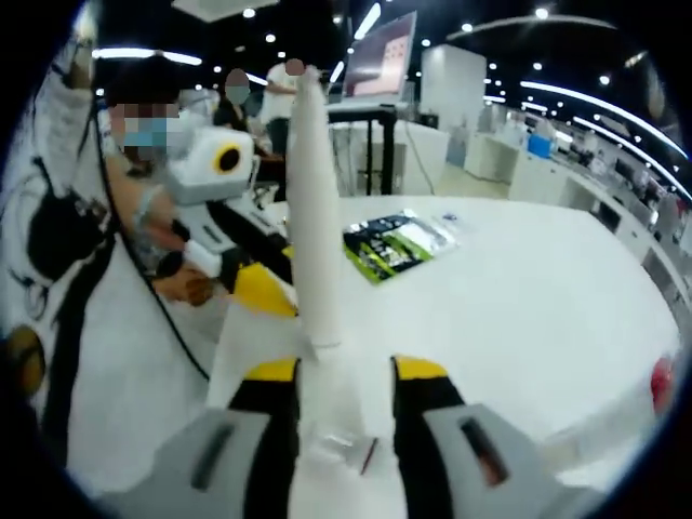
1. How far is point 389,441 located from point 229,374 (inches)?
about 5.5 in
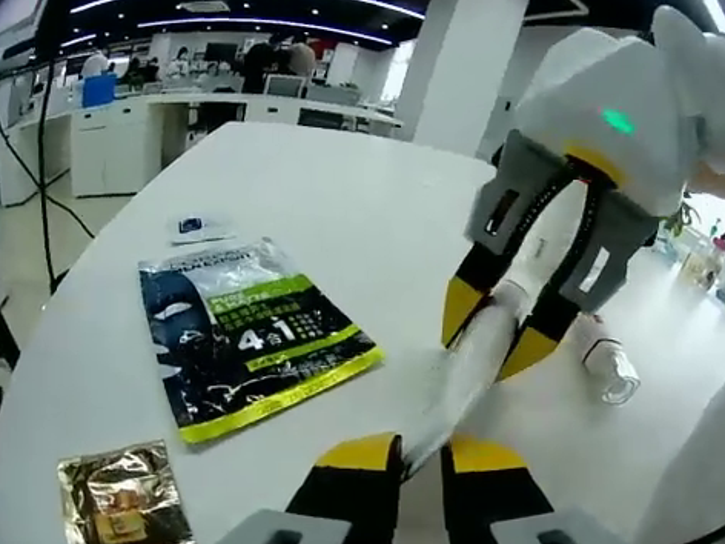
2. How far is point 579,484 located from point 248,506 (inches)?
about 6.4 in
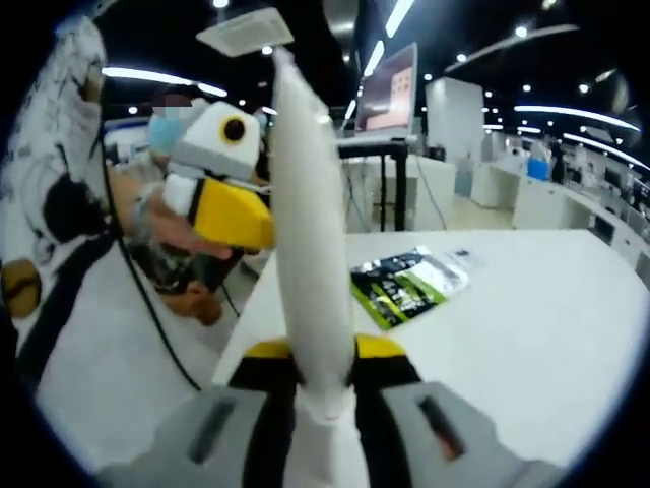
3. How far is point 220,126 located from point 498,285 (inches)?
about 15.0 in
